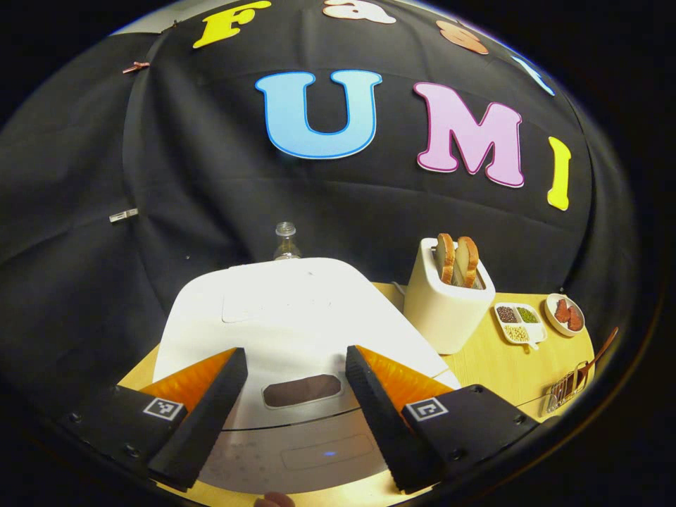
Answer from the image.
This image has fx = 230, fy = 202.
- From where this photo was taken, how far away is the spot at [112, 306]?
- 45.9 cm
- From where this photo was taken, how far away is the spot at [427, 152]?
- 48.9 cm
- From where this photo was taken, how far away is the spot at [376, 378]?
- 10.7 cm
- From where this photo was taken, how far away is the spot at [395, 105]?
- 43.7 cm
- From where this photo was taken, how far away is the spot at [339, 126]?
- 47.8 cm
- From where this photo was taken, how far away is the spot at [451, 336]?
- 33.7 cm
